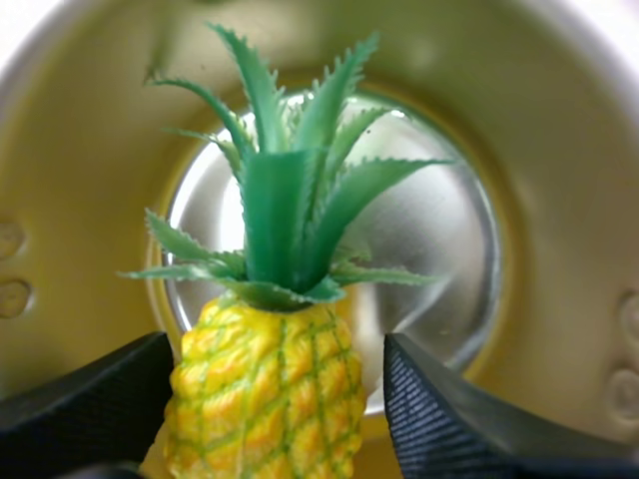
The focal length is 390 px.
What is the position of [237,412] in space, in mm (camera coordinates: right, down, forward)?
(-18, 37, 84)

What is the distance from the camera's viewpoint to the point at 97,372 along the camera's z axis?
8.4 cm

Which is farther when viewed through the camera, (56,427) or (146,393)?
(146,393)

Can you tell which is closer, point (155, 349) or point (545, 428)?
point (545, 428)

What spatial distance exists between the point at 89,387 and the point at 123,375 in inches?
0.44

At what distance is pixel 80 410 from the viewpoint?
7.5 centimetres

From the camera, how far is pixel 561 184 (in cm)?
12.8

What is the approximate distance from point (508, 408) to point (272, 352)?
0.163 feet

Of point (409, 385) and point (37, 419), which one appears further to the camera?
point (409, 385)

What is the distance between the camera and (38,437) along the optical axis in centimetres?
6.5

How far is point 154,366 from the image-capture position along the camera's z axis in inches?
4.00

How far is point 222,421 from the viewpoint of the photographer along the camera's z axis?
0.09m

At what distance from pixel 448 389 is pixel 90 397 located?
0.07 meters

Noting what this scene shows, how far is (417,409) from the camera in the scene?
0.09 meters

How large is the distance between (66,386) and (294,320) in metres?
0.05

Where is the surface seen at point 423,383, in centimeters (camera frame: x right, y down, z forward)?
(2.2, 3.0, 8.2)

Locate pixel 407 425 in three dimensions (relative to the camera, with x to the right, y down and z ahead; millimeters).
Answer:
(20, 43, 91)

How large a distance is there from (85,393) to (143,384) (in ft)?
0.07

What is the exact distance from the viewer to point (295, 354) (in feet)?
0.30

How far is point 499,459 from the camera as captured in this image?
55 mm

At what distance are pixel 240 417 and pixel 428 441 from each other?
0.04 m
